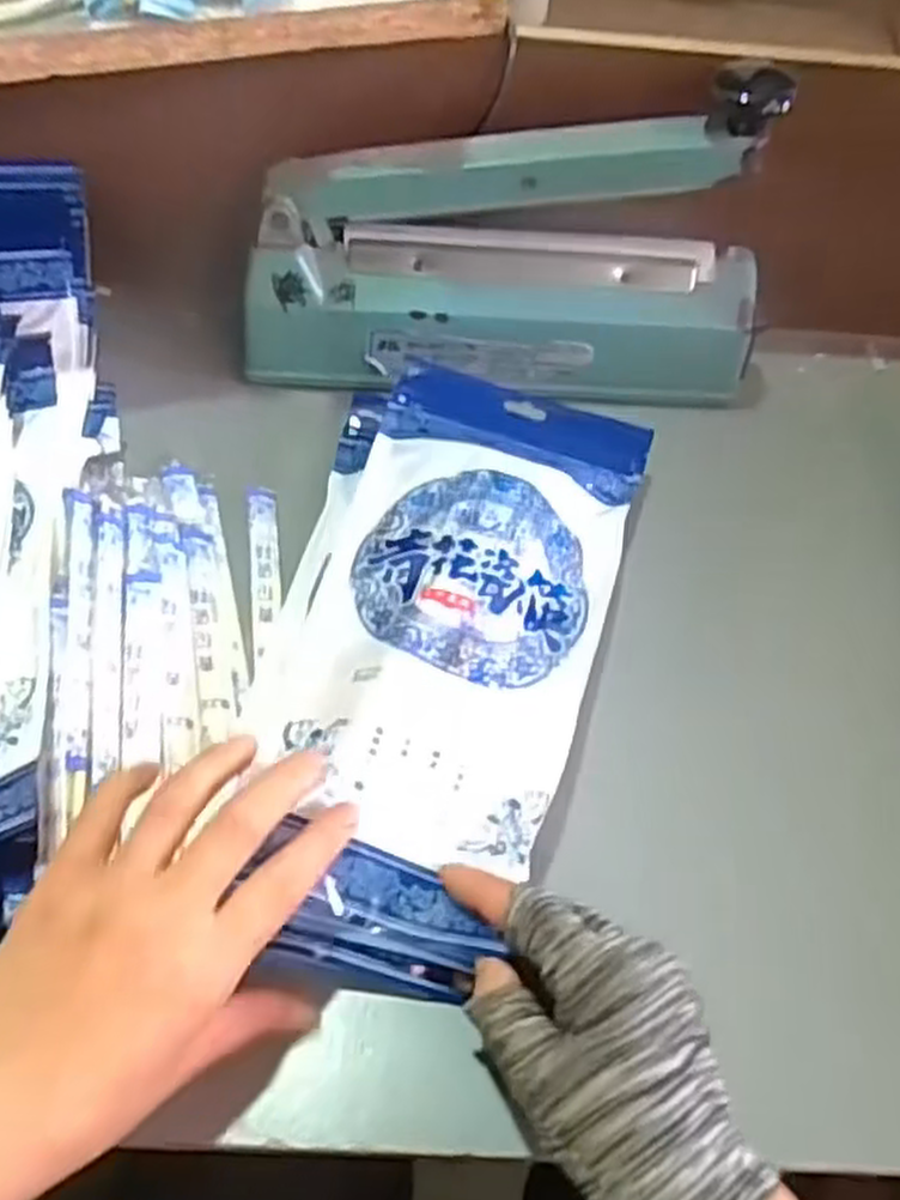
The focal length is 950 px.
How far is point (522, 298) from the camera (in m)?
0.509
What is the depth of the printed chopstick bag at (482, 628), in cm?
46.0
